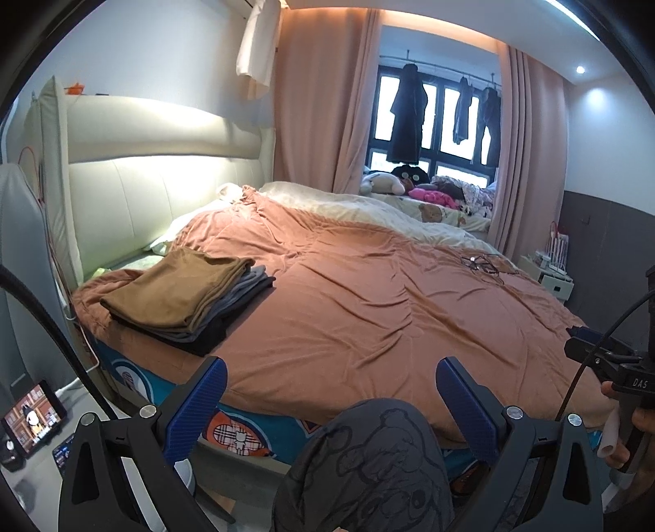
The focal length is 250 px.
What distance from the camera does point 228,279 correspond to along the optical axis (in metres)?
0.51

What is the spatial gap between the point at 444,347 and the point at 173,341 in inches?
22.14

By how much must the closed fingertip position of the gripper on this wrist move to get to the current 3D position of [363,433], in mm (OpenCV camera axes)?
(42, 145, 130)

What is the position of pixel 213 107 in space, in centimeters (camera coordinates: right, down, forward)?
(-61.9, -93.6, 100.2)

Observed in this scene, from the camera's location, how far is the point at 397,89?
64.19 inches

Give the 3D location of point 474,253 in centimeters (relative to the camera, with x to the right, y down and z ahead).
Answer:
(76.9, -15.2, 116.8)

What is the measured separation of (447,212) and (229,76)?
1.80 m

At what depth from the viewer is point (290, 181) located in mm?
1743

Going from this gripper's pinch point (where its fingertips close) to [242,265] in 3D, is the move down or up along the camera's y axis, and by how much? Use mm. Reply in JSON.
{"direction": "up", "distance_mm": 75}

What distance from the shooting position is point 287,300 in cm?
64.0

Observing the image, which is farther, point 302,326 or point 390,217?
point 390,217

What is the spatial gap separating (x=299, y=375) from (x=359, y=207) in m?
1.12

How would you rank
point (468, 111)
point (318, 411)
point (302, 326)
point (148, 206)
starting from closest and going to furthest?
point (318, 411) → point (302, 326) → point (148, 206) → point (468, 111)

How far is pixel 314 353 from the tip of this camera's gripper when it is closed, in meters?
0.35

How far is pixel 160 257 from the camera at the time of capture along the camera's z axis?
797 millimetres

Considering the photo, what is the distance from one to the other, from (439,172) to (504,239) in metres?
1.11

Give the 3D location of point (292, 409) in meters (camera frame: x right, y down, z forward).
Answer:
(-0.058, 0.201, 0.360)

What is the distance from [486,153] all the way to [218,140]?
232.2 centimetres

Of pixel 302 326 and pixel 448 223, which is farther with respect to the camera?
pixel 448 223

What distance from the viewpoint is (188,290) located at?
17.87 inches

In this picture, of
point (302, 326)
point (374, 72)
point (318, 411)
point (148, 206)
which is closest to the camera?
point (318, 411)

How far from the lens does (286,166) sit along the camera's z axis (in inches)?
67.45

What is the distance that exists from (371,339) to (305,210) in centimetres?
92.2

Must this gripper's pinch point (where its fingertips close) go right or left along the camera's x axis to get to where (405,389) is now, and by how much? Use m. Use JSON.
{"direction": "right", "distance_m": 0.135}

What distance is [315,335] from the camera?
0.52m

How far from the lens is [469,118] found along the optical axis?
5.671 feet

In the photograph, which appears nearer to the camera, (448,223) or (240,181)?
(240,181)
